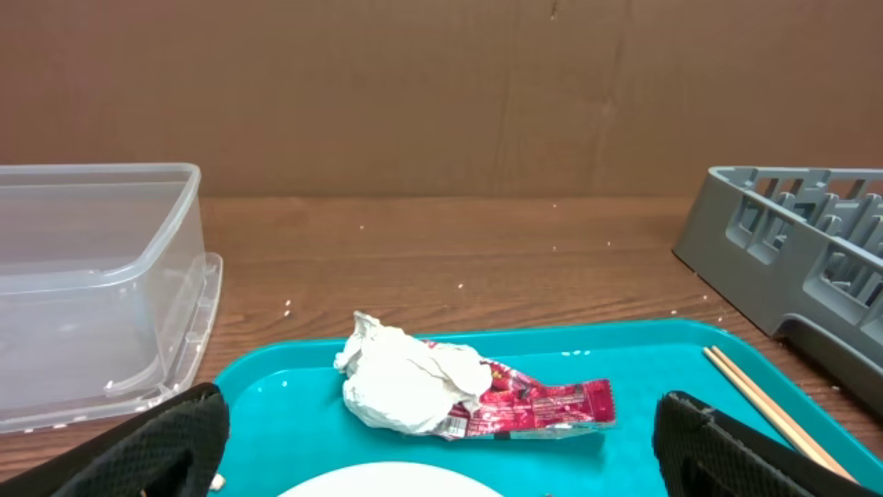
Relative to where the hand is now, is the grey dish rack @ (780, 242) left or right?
Right.
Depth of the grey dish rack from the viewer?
40.9 centimetres.
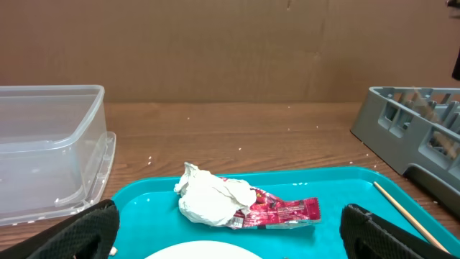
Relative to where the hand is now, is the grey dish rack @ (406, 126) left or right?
Right.
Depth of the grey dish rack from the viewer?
40.6 centimetres.
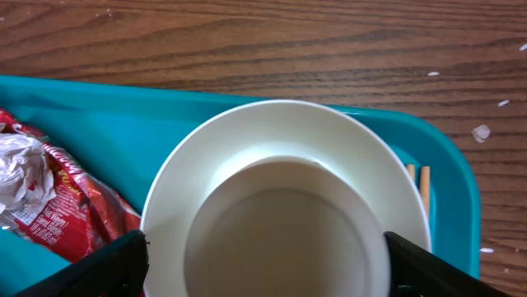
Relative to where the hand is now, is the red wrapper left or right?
Left.
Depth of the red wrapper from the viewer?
14.1 centimetres.
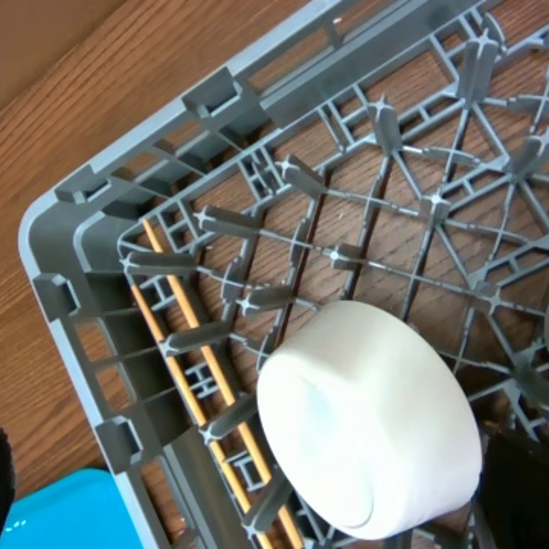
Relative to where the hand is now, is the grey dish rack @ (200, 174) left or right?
Left.
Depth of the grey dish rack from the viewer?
34.6 centimetres.
